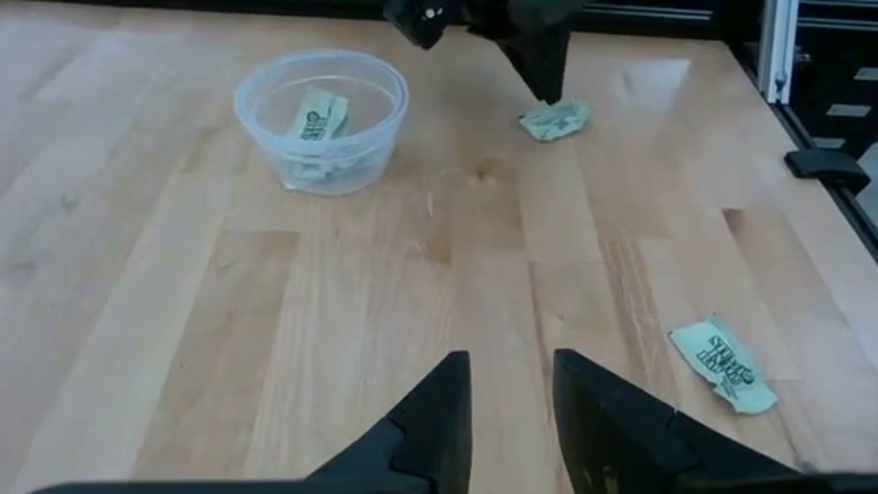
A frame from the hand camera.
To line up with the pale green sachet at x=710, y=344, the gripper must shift right.
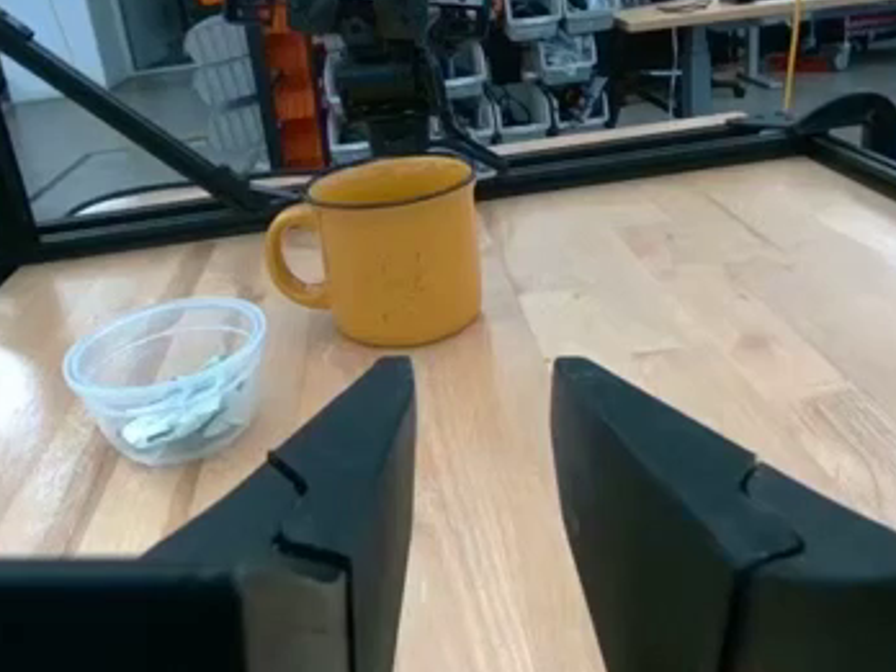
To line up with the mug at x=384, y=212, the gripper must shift left.
